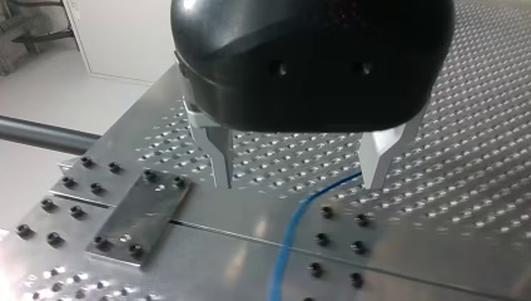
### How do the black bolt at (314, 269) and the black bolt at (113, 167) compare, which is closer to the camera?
the black bolt at (314, 269)

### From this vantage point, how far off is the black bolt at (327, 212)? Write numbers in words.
three hundred thirty-five millimetres

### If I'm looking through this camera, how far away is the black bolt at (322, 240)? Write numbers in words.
three hundred fourteen millimetres

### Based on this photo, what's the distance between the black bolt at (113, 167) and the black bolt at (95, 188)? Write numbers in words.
thirty millimetres

